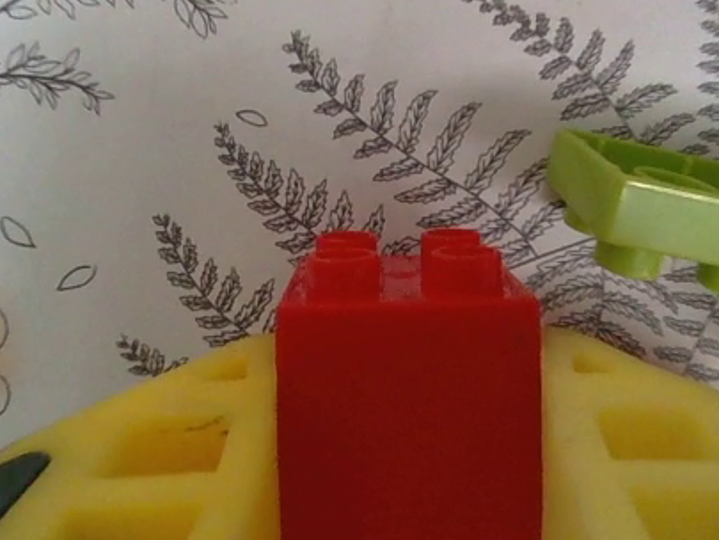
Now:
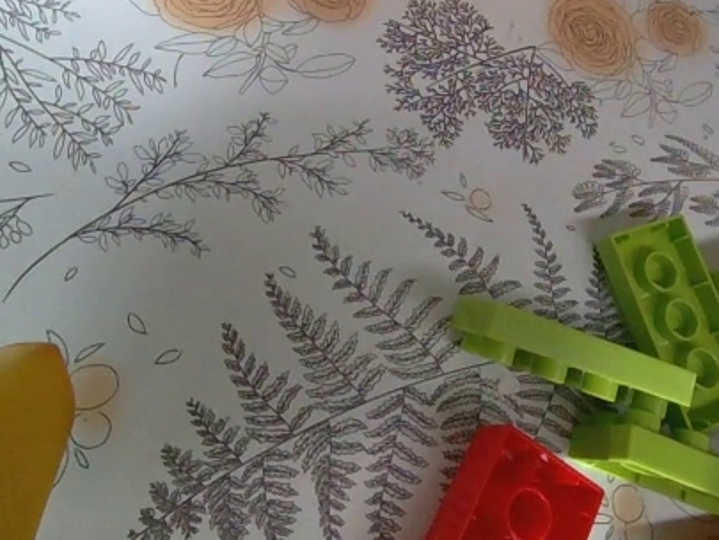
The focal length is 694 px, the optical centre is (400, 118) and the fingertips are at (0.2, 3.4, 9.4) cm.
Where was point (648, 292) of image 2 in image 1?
out of view
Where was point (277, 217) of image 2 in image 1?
[222, 24]
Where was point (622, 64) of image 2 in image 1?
out of view
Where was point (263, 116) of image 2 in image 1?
out of view
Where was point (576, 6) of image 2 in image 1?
out of view
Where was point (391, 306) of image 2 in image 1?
[439, 155]
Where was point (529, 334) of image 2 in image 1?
[691, 233]
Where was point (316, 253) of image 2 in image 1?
[299, 78]
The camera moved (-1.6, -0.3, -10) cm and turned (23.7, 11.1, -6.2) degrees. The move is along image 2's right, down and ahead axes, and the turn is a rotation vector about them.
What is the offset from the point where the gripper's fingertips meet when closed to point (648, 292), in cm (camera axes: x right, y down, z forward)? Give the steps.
Same point in image 1: out of view, so can't triangulate
Depth ≈ 22.6 cm
Right of the camera = (x - centre x) · depth / focal length = (648 - 400) · 22.6 / 694 = 8.1 cm
Down from the camera = (y - centre y) · depth / focal length = (292 - 118) · 22.6 / 694 = 5.7 cm
Offset = (right, down, depth) - fingertips = (8.1, 5.7, 22.6) - (0.2, 3.4, 9.4) = (7.9, 2.3, 13.2) cm
Would closing now pinch that exact spot? no
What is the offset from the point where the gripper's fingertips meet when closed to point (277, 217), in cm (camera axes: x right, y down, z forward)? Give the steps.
Same point in image 1: (222, 24)
Lens distortion: small
Without the rotation = (222, 24) rotated by (-23.7, -11.1, 6.2) degrees = (57, 292)
Shift in x = 57 - 277 = -220 px
Pixels from centre = 57 - 400 = -343 px
Depth = (focal length · move right - pixels from centre · move ahead) / shift = (694 · (-1.6) - (-343) · (-10)) / (-220) = (-1110.4 - 3430) / (-220) = -4540.4 / (-220) = 20.6 cm
Right of the camera = (x - centre x) · depth / focal length = (277 - 400) · 20.6 / 694 = -3.7 cm
Down from the camera = (y - centre y) · depth / focal length = (217 - 118) · 20.6 / 694 = 2.9 cm
Offset = (right, down, depth) - fingertips = (-3.7, 2.9, 20.6) - (0.2, 3.4, 9.4) = (-3.9, -0.5, 11.2) cm
Would closing now pinch that exact spot? no
